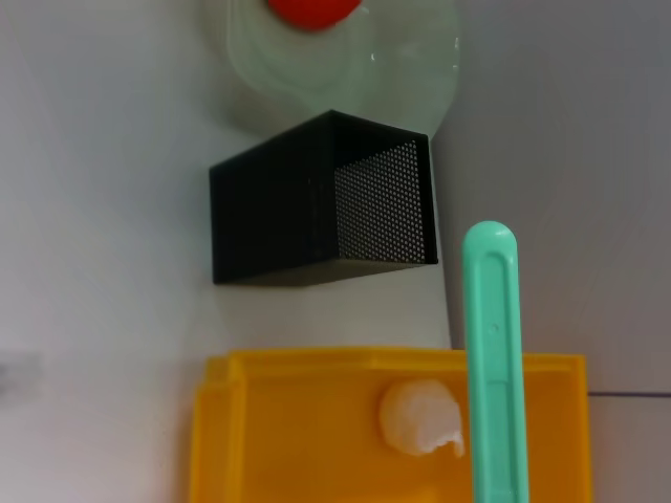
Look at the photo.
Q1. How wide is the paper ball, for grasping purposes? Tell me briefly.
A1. The paper ball has a width of 5.6 cm.

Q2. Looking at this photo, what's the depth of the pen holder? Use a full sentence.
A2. The z-distance from the camera to the pen holder is 29.2 cm.

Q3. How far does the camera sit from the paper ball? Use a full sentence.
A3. From the viewpoint of this photo, the paper ball is 40.3 cm away.

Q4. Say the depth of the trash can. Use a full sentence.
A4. As far as I can tell, the trash can is 40.2 cm from the camera.

